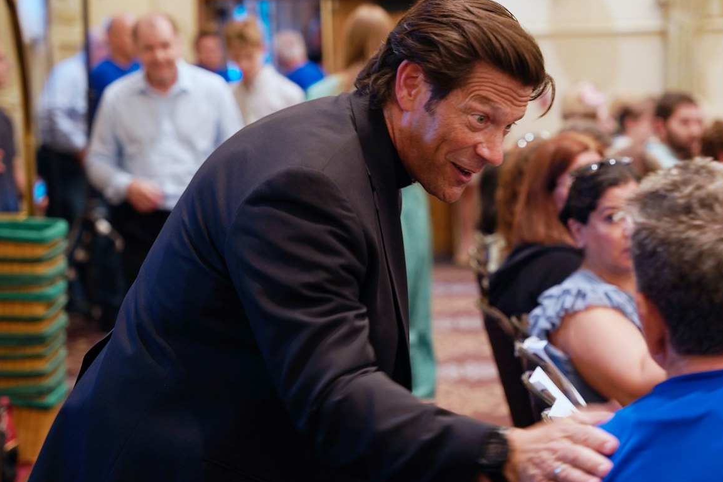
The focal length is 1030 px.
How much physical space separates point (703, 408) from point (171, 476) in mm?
733

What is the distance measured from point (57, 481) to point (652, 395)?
36.5 inches

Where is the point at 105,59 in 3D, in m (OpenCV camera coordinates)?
(-1.71, -1.21, 7.00)

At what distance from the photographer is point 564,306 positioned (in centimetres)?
226

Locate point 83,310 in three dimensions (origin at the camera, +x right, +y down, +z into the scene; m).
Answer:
(-1.69, 0.42, 6.41)

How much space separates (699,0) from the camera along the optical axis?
9.13 m

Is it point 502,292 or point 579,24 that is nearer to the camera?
point 502,292

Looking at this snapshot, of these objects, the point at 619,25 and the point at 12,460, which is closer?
the point at 12,460

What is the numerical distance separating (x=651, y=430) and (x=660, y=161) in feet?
13.6

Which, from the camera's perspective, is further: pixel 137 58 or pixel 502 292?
pixel 137 58

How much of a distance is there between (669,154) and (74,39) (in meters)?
5.16

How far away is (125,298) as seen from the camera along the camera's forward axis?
163 centimetres

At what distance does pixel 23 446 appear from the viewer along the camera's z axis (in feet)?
11.3

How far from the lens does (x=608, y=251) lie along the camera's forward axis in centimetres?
237

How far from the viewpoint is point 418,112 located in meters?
1.46

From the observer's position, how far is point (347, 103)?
1536mm

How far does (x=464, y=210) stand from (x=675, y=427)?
24.1 feet

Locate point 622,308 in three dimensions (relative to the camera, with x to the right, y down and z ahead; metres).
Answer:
(0.57, 0.15, 2.23)

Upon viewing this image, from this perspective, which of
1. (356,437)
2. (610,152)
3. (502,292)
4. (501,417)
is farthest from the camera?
(501,417)

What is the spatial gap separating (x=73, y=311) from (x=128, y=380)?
5.25 metres

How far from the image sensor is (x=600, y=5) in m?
9.16

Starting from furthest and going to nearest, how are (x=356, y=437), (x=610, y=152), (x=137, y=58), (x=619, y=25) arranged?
(x=619, y=25) → (x=137, y=58) → (x=610, y=152) → (x=356, y=437)

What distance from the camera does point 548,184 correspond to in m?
2.90
